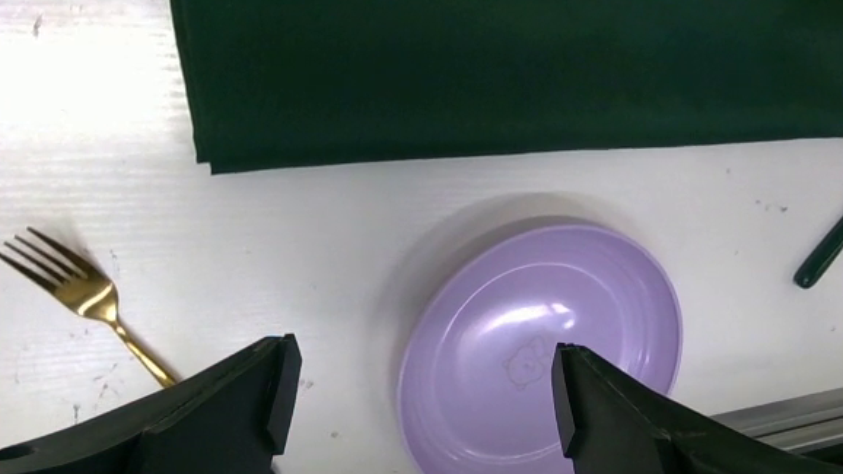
(1) Imagine arms parked at each side of the frame. Which arm, right or left, would need to stretch more to reach the green handle?
Solution: left
(2) If this photo were flipped horizontally, would the green handle appear on the left or right side of the gripper?
Solution: left
